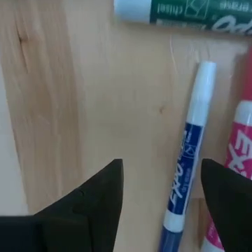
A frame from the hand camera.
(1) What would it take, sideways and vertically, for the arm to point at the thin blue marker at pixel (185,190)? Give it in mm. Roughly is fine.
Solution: right: 13, down: 15
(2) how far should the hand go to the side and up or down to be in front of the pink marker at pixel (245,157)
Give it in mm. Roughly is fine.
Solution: right: 38, up: 5
